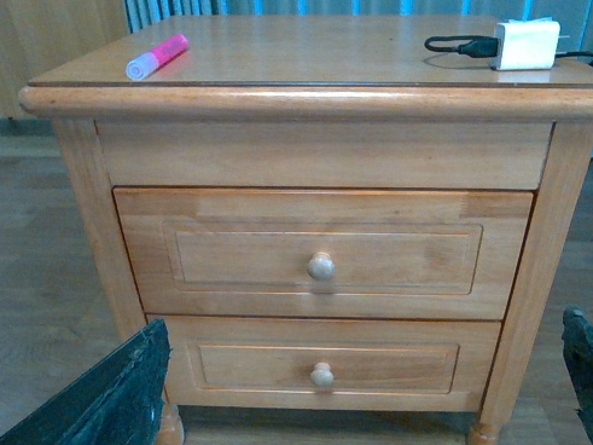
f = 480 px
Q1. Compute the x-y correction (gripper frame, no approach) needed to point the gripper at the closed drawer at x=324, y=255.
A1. 0.4 cm left and 18.4 cm down

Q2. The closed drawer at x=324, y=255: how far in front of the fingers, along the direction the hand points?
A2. ~30.2 cm

